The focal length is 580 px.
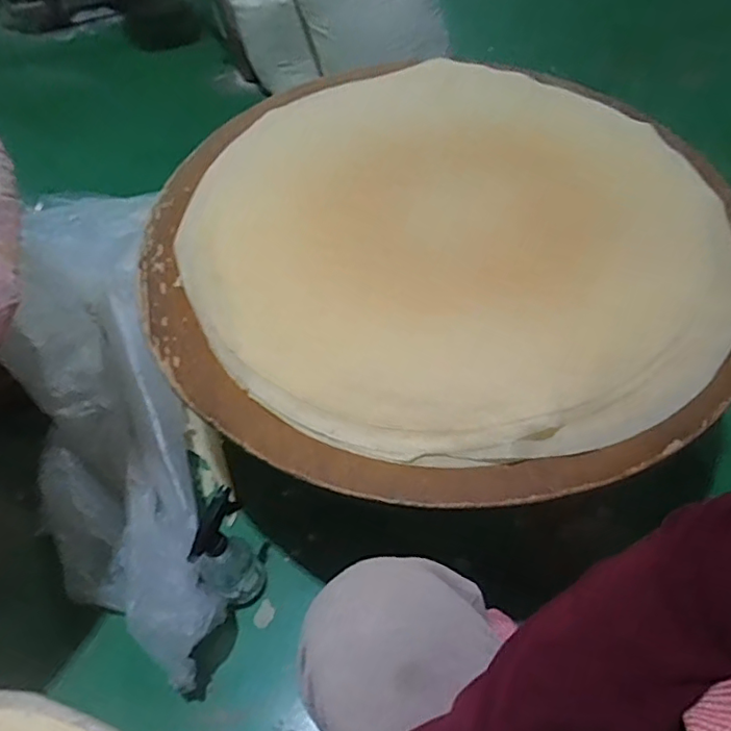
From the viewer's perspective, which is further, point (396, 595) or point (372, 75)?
point (372, 75)

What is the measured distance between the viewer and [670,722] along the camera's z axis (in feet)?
0.837

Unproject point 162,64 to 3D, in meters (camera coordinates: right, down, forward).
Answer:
(-0.622, -0.927, 1.868)

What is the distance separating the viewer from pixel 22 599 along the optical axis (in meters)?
0.845

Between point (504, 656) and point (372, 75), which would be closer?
point (504, 656)

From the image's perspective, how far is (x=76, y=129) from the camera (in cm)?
201.7

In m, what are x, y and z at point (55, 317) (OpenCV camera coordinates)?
(-0.482, -0.074, 0.934)

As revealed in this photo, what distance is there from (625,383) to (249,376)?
38.7cm

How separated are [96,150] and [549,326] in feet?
6.416

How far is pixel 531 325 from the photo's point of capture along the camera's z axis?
62.6 centimetres

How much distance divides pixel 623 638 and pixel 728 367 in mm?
435

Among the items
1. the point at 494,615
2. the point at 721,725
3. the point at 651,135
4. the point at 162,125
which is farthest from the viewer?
the point at 162,125

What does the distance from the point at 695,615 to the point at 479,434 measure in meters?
0.298

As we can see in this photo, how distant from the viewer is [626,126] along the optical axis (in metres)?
0.846

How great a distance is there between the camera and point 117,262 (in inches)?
39.32

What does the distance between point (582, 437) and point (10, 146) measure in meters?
2.158

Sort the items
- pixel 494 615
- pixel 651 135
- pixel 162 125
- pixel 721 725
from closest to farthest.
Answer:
1. pixel 721 725
2. pixel 494 615
3. pixel 651 135
4. pixel 162 125

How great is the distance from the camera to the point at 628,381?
58.8cm

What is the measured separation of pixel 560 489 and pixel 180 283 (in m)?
0.498

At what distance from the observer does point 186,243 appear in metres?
0.766

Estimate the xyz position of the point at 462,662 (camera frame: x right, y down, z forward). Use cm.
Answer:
(6.3, 19.2, 36.6)

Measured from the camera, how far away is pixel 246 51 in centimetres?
150.3

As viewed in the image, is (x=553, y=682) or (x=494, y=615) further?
(x=494, y=615)
